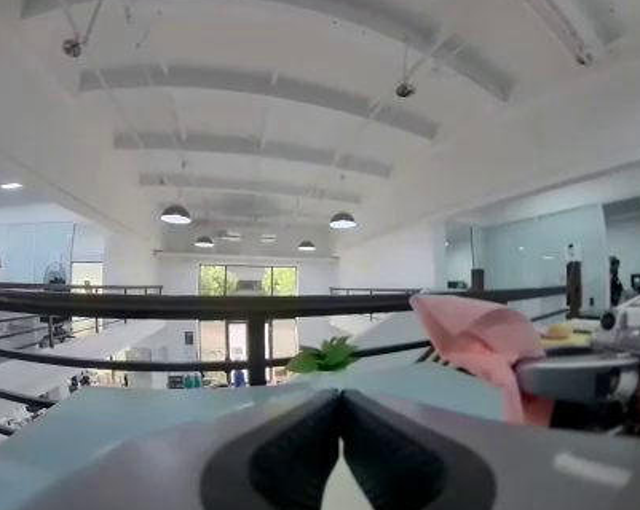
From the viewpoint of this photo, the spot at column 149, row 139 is 4.04 m away.
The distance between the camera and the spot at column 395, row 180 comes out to 5.61 m.
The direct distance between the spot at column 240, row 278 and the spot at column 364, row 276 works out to 3.51 m.
